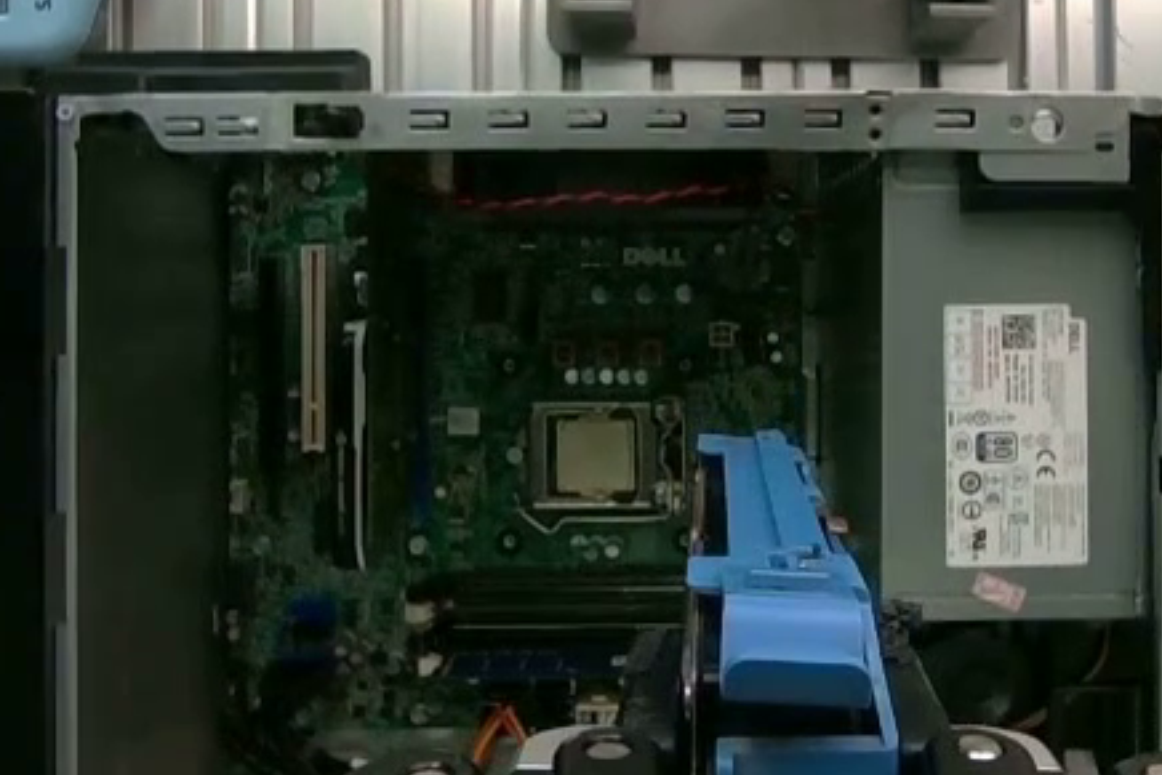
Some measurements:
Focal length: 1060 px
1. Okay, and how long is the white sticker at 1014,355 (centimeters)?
7.7
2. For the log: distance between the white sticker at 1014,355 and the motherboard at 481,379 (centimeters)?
23.2
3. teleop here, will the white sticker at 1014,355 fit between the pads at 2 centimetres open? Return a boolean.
false
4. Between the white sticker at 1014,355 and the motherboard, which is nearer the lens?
white sticker
